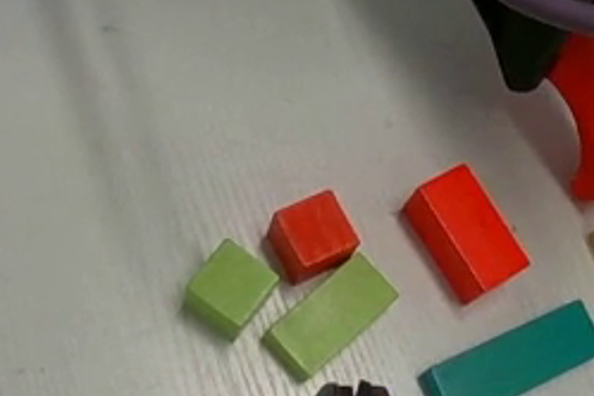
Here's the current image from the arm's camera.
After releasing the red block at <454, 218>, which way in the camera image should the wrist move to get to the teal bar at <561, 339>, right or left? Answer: Right
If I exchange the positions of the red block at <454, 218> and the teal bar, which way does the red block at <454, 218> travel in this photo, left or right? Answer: Right
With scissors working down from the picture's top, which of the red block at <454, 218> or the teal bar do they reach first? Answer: The red block
